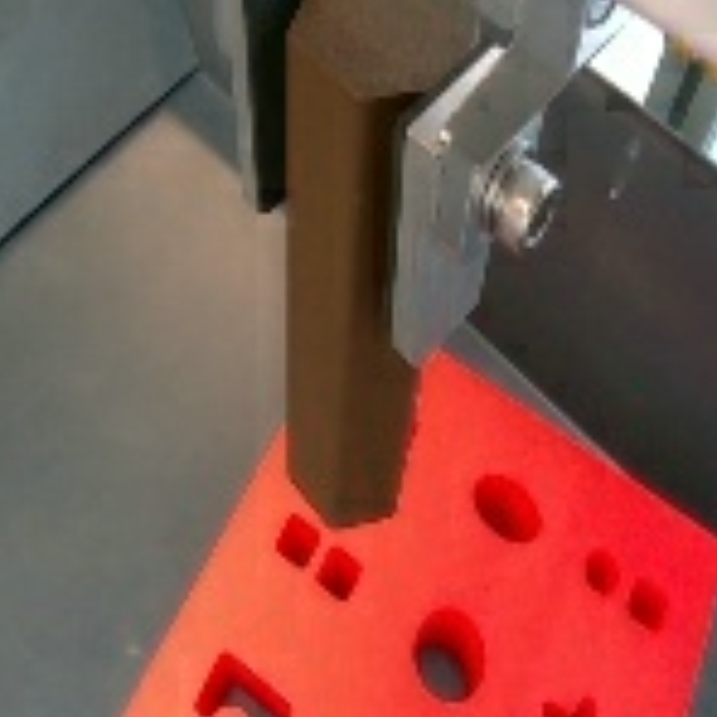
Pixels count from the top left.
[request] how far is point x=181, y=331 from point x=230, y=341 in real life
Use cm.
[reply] 3.3 cm
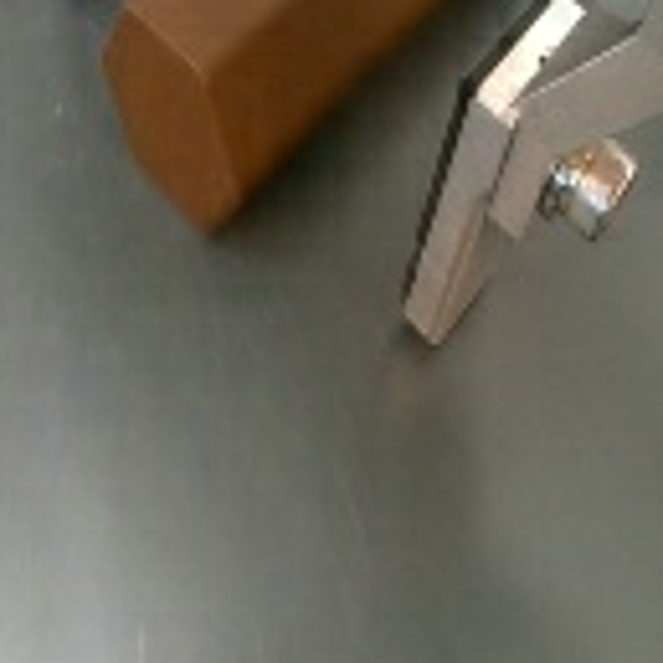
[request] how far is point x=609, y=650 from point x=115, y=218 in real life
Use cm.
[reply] 9.1 cm
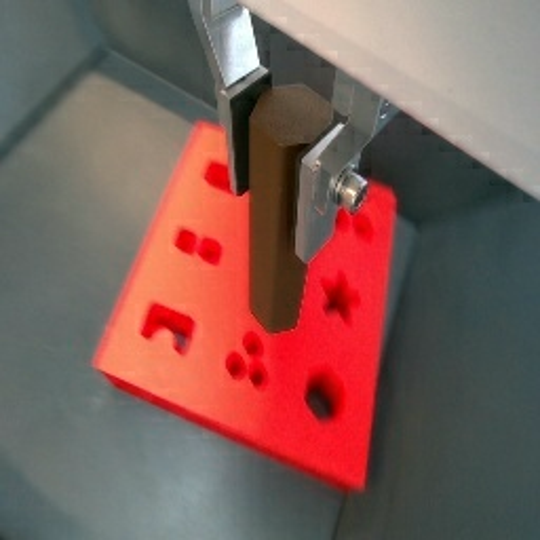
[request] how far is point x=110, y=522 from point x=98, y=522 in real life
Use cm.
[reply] 1.0 cm
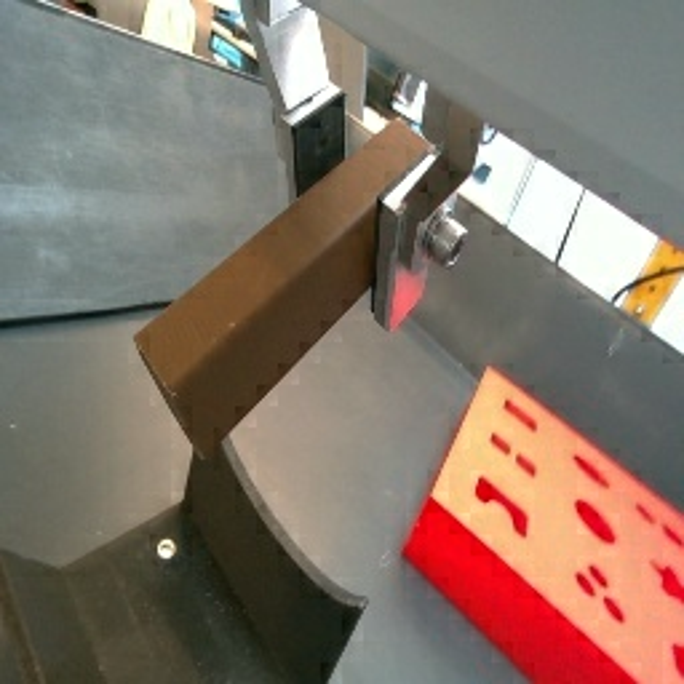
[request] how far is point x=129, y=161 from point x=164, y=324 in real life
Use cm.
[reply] 34.0 cm
